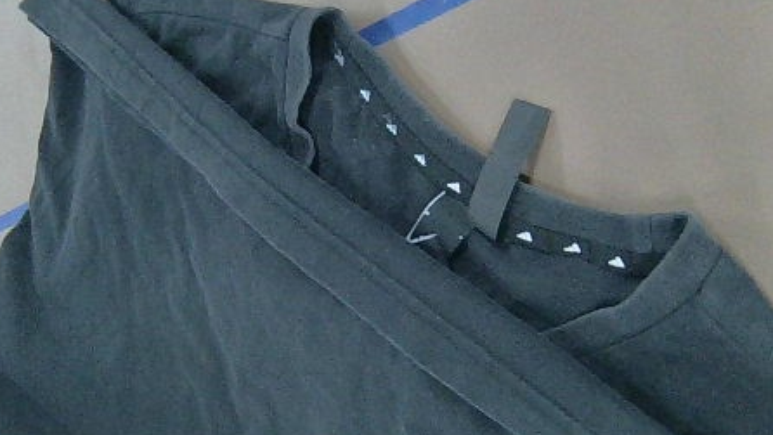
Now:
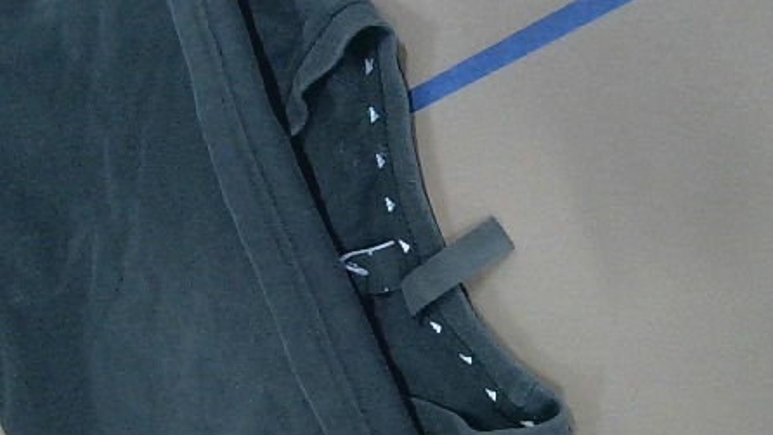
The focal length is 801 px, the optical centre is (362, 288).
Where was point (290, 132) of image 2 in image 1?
moved
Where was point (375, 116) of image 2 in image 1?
moved
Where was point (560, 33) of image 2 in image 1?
out of view
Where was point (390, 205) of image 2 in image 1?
moved
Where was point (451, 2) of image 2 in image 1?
out of view
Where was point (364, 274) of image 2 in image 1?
moved
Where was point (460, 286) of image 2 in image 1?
moved
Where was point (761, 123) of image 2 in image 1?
out of view
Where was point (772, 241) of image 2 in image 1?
out of view
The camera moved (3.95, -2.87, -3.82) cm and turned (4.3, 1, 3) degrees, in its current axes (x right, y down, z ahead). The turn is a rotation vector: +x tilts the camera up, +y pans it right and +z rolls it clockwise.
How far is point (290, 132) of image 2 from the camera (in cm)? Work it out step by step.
In image 1: it moved, so can't triangulate
Depth by eye: about 37.8 cm
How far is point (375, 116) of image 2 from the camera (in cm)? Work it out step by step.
In image 1: it moved, so can't triangulate
Depth by eye: about 35.1 cm
